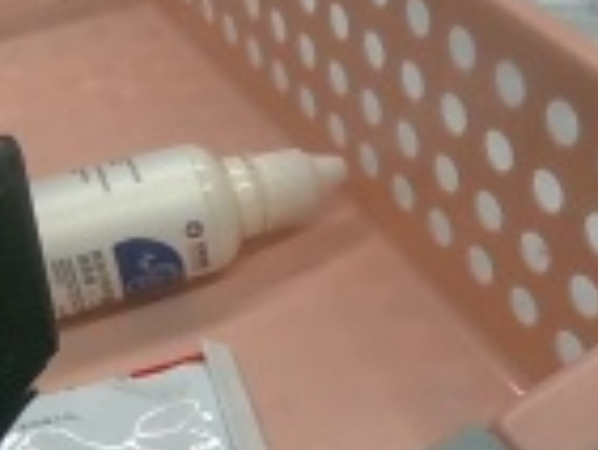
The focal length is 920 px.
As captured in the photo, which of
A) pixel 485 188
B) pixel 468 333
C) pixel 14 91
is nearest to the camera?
pixel 485 188

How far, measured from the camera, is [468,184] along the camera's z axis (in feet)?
0.641

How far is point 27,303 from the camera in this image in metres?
0.087

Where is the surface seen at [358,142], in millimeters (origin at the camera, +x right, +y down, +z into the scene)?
(16, -21, 233)

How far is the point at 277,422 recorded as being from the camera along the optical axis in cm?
20.0

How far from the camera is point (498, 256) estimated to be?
0.193m

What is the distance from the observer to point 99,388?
198 mm

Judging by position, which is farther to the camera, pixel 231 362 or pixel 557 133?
pixel 231 362

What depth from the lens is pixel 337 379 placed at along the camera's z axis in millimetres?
207

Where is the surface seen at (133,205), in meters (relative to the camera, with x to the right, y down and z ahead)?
(-0.035, -0.004, 0.210)

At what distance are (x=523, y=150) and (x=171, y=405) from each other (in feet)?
0.290

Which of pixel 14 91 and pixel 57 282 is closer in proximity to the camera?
pixel 57 282

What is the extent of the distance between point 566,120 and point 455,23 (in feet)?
0.112

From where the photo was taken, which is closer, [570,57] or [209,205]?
[570,57]

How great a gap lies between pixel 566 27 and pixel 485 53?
0.019 metres

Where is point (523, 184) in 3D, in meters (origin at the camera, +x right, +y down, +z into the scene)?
(0.045, -0.008, 0.178)

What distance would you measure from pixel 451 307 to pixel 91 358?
82 mm

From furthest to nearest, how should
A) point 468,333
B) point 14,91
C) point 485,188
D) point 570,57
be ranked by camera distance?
point 14,91
point 468,333
point 485,188
point 570,57

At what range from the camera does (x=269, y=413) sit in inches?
7.92

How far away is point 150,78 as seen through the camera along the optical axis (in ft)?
0.980

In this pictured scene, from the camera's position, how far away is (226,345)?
20.9 cm

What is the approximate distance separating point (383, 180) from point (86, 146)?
0.094m

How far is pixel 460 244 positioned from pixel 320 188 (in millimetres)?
42
